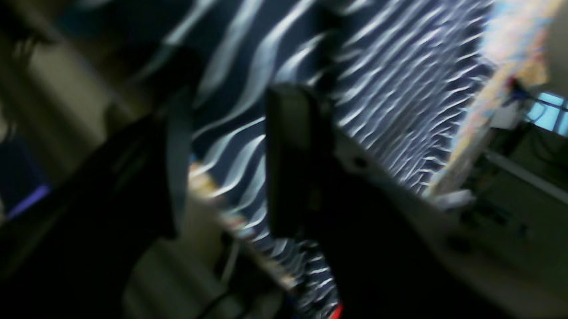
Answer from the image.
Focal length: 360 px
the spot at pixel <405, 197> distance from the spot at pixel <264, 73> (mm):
117
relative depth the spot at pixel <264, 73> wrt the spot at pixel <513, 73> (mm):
-742
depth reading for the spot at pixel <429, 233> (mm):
67
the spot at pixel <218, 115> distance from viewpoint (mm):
167
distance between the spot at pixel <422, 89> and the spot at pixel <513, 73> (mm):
681
